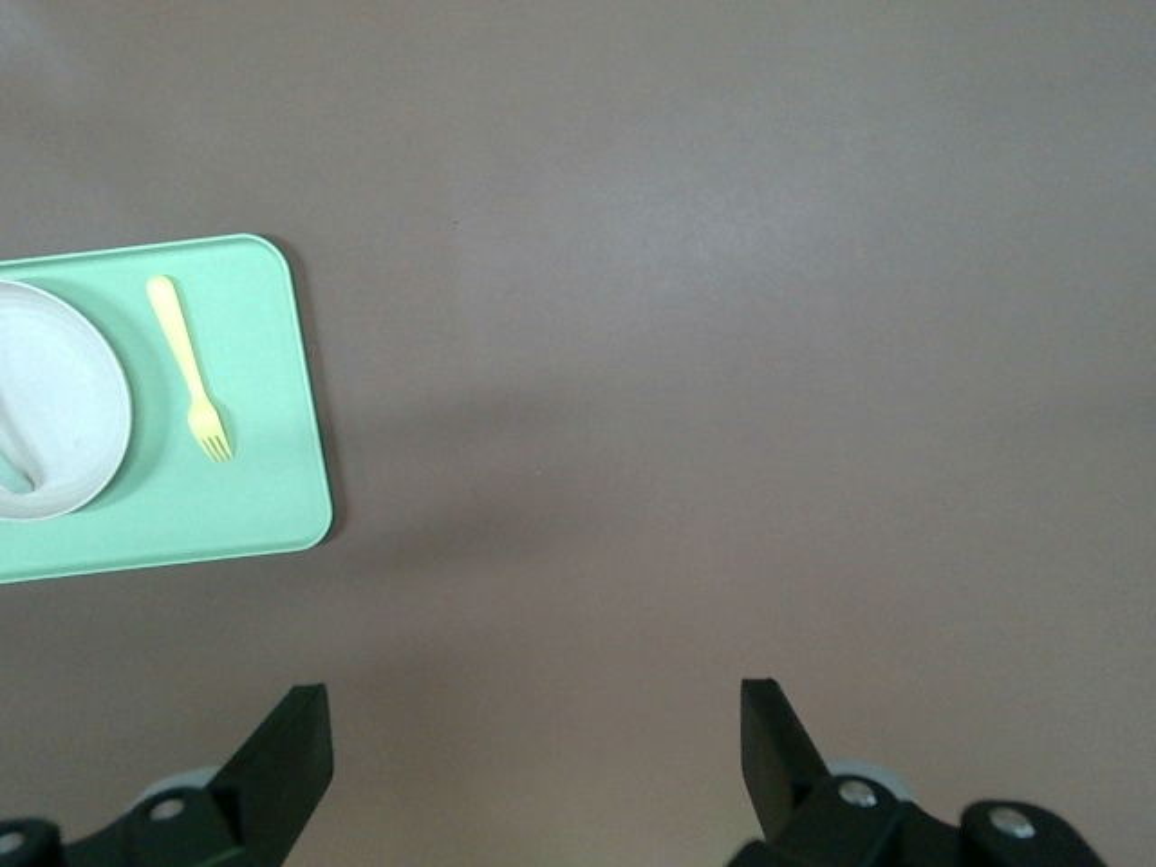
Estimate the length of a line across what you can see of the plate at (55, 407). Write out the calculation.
True size ≈ 17.6 cm
Edges: (66, 304), (66, 513)
Size in pixels = 513 - 304 = 209 px
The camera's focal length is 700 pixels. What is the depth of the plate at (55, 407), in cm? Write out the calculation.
Depth = focal length × true size / size in pixels = 700 × 17.6 / 209 = 58.9 cm
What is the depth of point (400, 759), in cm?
64.5
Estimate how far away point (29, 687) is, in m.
0.630
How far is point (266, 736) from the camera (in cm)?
12.4
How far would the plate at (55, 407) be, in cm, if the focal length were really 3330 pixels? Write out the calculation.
Depth = focal length × true size / size in pixels = 3330 × 17.6 / 209 = 280.4 cm
